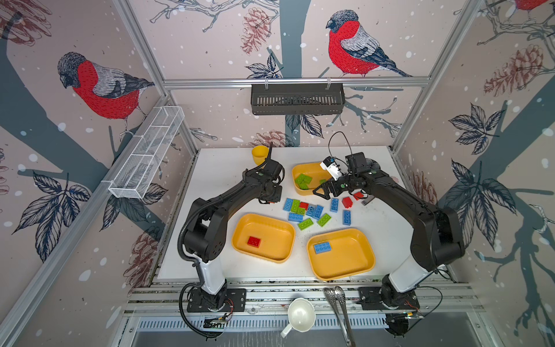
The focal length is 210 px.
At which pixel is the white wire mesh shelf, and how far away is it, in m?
(131, 180), 0.712 m
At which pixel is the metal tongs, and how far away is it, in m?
(336, 296), 0.704 m
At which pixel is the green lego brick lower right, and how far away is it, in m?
(325, 218), 0.950 m
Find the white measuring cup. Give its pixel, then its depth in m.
(302, 315), 0.708 m
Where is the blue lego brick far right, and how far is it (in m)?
(346, 213), 0.956 m
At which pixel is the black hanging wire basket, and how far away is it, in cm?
(271, 99), 110.3 cm
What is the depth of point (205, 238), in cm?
48.8
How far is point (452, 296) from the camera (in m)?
0.763
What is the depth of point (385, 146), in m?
1.271
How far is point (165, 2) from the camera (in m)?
0.755
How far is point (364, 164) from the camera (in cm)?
72.4
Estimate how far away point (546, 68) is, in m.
0.528
